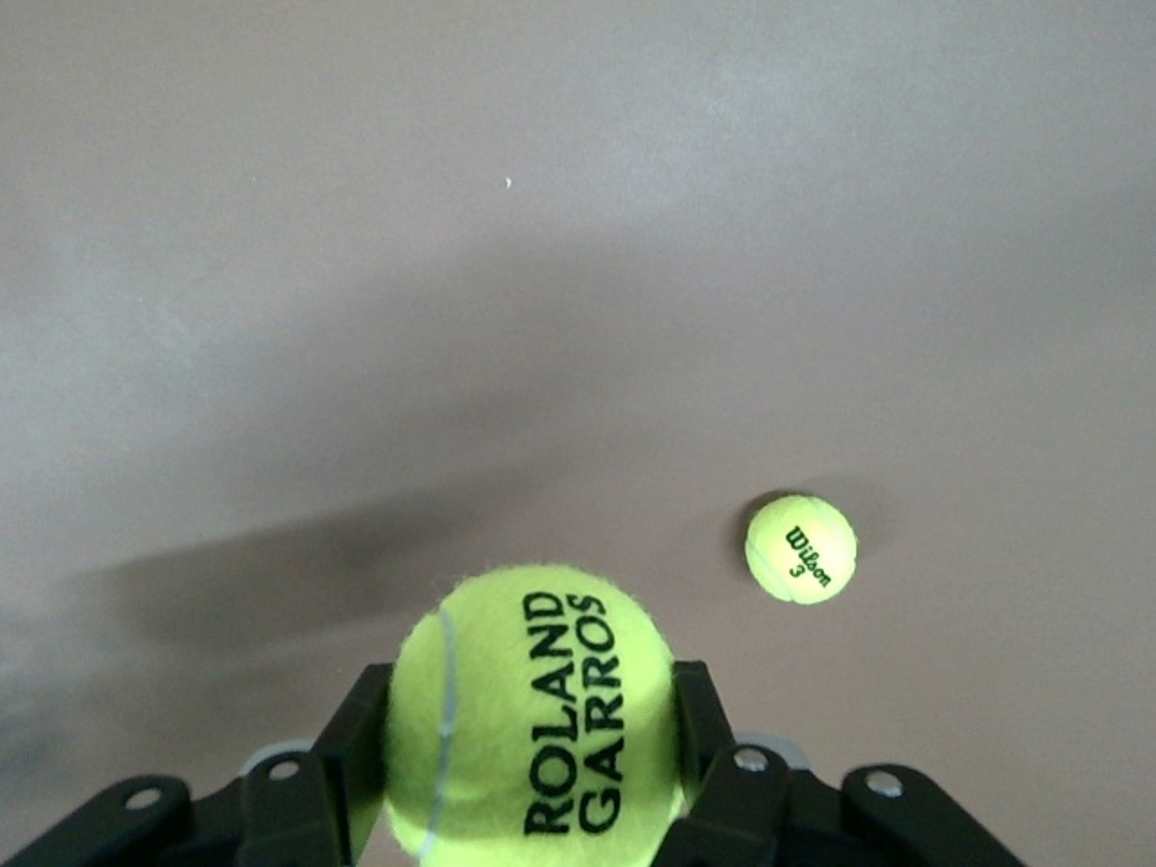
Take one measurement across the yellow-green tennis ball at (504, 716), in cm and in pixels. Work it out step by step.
Physical size: about 5.4 cm
Edge pixels: (387, 716), (674, 716)
Apparent size = 674 - 387 = 287 px
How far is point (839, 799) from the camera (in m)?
0.108
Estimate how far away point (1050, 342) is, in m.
0.437
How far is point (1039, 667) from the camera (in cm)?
50.7
